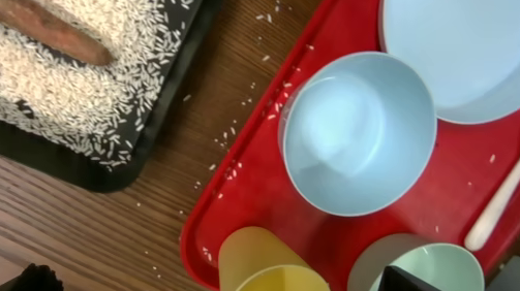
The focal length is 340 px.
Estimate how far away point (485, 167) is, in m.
0.320
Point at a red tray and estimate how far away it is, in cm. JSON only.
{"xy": [252, 198], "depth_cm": 28.9}
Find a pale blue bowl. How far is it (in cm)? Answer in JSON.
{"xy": [358, 128], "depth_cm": 28.6}
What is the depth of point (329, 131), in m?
0.282
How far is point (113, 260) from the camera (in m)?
0.287
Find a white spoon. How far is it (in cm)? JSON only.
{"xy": [489, 220], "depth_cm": 33.0}
